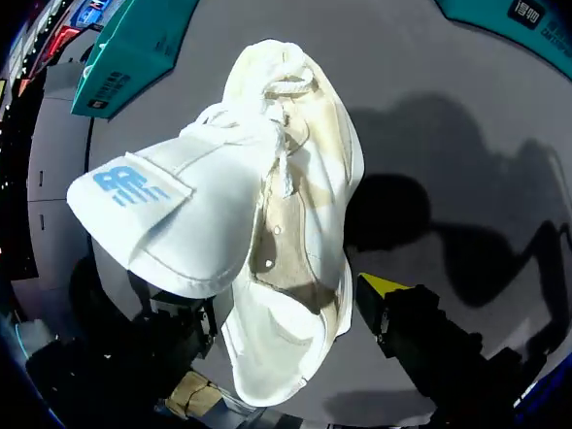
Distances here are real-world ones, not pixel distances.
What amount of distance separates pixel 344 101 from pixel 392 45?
0.088 metres

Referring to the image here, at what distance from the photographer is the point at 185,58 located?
23.7 centimetres

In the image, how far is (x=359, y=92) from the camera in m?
0.154

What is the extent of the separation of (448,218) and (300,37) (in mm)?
240

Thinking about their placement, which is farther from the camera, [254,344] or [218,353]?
[218,353]

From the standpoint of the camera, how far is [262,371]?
0.110 m

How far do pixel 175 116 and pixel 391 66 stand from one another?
0.945ft

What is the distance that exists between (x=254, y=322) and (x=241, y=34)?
32.4cm

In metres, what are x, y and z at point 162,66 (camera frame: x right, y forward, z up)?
(-0.215, 0.234, 0.246)

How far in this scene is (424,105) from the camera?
13.3cm

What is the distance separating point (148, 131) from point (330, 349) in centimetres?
43.0

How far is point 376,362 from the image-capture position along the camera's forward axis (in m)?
0.177

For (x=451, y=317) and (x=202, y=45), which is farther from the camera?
(x=202, y=45)

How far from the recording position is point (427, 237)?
148mm

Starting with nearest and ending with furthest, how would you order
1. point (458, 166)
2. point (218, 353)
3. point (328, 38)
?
1. point (458, 166)
2. point (328, 38)
3. point (218, 353)

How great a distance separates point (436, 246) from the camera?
0.145m

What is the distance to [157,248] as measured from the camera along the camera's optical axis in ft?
0.151

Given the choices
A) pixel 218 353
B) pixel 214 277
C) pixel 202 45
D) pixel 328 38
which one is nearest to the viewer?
pixel 214 277

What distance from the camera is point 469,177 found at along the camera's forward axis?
0.125 metres

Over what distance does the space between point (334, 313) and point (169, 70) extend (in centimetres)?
41.2

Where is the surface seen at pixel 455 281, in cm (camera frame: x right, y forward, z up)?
(16.0, 13.8, -6.8)

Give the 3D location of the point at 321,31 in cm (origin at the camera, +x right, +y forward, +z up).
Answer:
(3.7, 15.5, 19.8)

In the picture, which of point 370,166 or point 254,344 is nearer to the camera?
point 254,344
